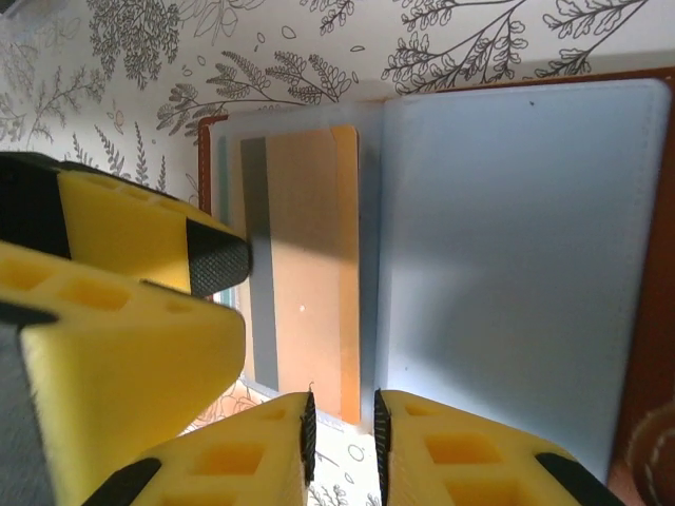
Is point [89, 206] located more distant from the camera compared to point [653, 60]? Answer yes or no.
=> yes
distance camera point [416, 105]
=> 4.0 inches
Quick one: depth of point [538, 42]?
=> 3.7 inches
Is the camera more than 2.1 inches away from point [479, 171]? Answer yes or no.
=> yes
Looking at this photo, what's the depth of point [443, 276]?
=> 4.0 inches
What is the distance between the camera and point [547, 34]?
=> 3.6 inches
